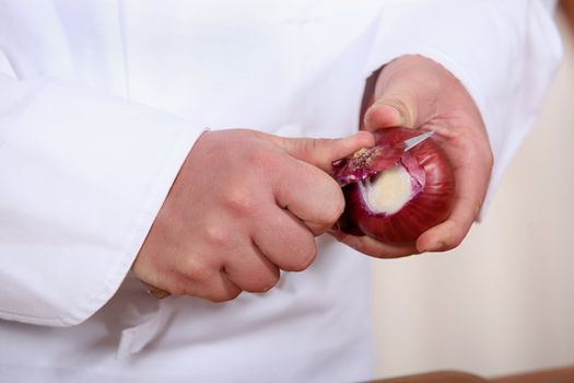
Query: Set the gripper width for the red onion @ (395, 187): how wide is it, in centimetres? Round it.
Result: 8
